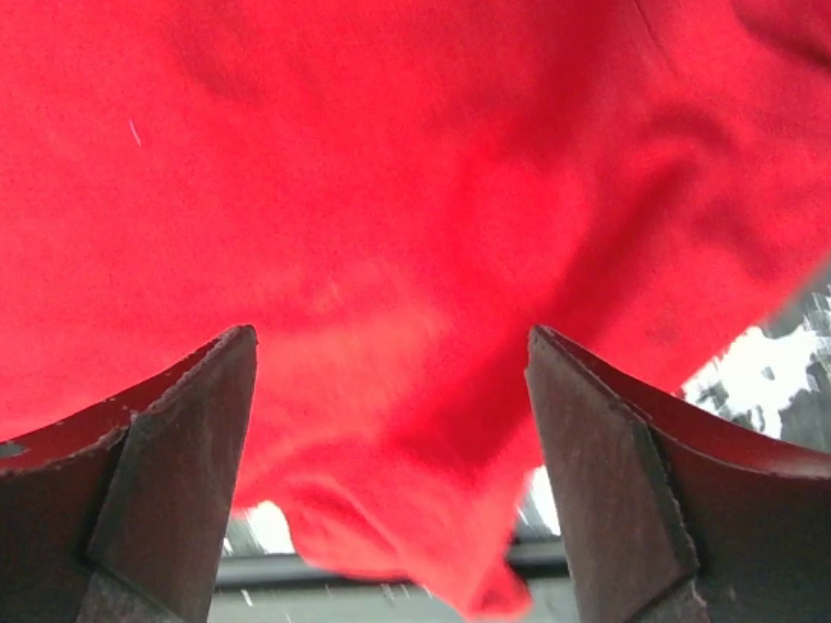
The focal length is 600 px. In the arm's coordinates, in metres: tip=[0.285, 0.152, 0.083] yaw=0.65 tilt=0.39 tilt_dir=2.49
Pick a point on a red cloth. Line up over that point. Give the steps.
Red cloth: pixel (394, 131)
Spot straight below the gripper: (412, 226)
Error right in the picture ≈ -0.006 m
Error up in the picture ≈ 0.033 m
Picture right, in the arm's axes = (cos(yaw), sin(yaw)) = (cos(0.65), sin(0.65)) = (0.796, 0.605)
Picture up, in the arm's axes = (-sin(yaw), cos(yaw)) = (-0.605, 0.796)
Move = error right × picture right + error up × picture up = -0.006 × (0.796, 0.605) + 0.033 × (-0.605, 0.796) = (-0.025, 0.023) m
New position = tip + move = (0.285, 0.152) + (-0.025, 0.023) = (0.260, 0.175) m
Distance to move = √((-0.025)² + 0.023²) = 0.034 m
Lined up already (within 0.02 m)? 0.034 ≥ 0.02, so no
